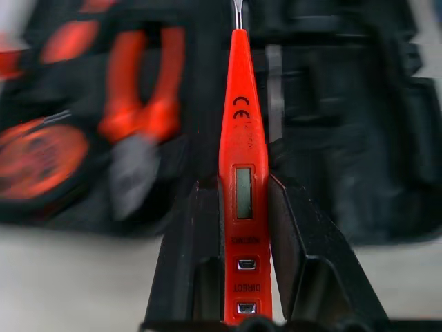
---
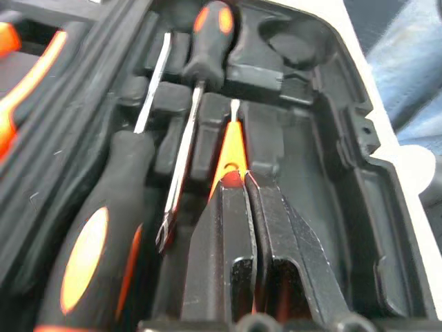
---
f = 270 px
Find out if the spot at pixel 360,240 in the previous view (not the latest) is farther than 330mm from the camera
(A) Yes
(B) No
B
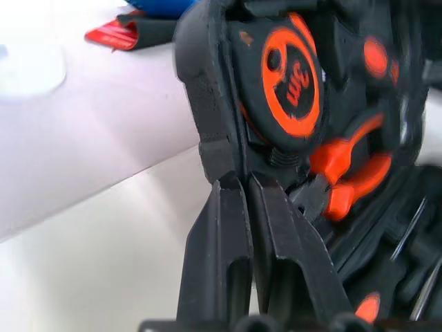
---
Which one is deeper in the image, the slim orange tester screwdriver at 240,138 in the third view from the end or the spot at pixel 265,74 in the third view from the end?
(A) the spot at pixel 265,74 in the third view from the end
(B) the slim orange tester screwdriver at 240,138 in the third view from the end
A
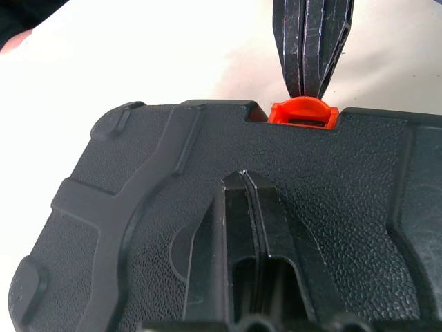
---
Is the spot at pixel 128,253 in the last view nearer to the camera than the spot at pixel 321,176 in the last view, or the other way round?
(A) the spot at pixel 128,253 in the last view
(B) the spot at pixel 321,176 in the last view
B
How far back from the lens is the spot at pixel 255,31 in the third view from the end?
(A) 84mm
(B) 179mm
B
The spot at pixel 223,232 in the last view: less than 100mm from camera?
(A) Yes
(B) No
A
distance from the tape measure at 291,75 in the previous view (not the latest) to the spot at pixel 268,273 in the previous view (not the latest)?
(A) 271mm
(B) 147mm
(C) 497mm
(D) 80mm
D
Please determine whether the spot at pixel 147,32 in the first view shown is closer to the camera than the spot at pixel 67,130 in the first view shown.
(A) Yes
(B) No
B
